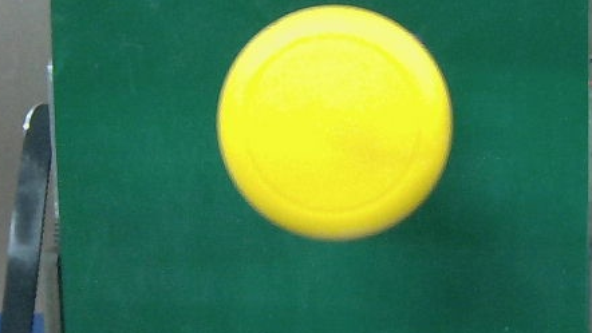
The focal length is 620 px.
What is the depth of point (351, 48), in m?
0.13
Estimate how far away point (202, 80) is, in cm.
17.4
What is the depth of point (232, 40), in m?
0.17
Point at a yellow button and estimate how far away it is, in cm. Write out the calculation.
Location: (334, 113)
Endpoints: (334, 6), (334, 240)
Size in pixels = 240 - 6 = 234 px
Physical size ≈ 5.2 cm
Distance = focal length * physical size / size in pixels = 620 * 5.2 / 234 = 13.8 cm
